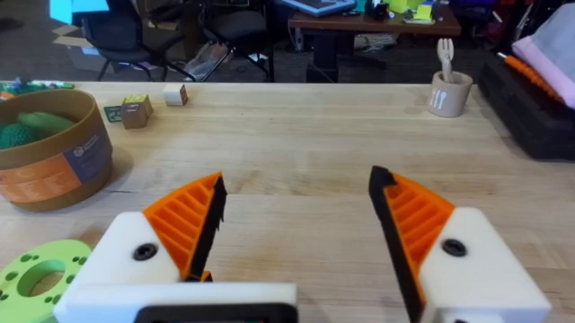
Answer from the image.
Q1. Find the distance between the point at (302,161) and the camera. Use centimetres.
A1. approx. 46.4 centimetres

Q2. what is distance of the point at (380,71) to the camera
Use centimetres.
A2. approx. 275.5 centimetres

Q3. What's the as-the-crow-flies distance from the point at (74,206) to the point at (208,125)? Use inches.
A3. approx. 8.8 inches

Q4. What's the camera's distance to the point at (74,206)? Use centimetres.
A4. approx. 39.9 centimetres

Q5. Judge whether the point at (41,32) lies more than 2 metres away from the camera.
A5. yes

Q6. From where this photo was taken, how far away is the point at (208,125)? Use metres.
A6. approx. 0.542 metres

